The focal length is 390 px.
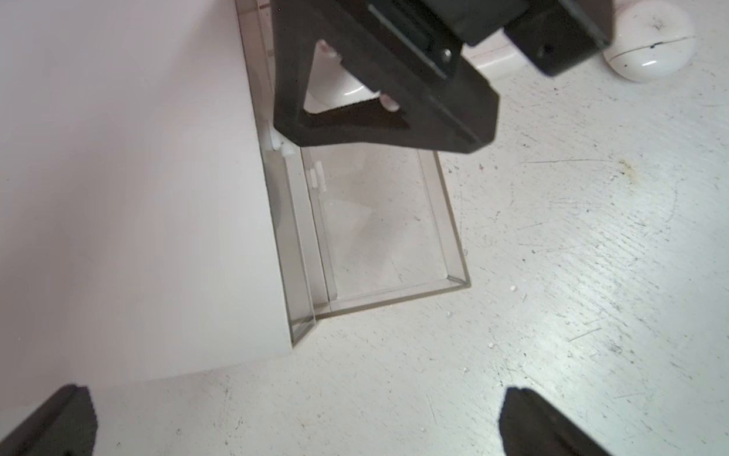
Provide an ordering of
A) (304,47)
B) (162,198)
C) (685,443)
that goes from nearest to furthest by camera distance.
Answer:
(304,47)
(162,198)
(685,443)

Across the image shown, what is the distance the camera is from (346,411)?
0.268m

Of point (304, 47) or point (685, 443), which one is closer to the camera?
point (304, 47)

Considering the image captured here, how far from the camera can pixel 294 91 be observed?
129 millimetres

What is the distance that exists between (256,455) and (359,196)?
0.175 meters

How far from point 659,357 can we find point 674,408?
27 mm

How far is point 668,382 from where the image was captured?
0.266 m

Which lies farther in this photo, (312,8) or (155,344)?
(155,344)

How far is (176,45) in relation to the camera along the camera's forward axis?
138 mm

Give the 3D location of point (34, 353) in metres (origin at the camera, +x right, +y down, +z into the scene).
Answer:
(-0.120, 0.043, 0.133)

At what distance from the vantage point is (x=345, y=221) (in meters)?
0.276

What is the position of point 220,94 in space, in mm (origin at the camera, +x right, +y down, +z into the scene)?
(-54, -46, 136)

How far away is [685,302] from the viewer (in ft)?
0.882

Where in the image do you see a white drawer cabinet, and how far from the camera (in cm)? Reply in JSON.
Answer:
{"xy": [67, 159], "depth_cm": 13.7}

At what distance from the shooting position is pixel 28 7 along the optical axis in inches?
5.58

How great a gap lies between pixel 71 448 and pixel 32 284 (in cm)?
8.6

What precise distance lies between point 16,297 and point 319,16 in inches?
5.73

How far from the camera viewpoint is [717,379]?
0.873 feet
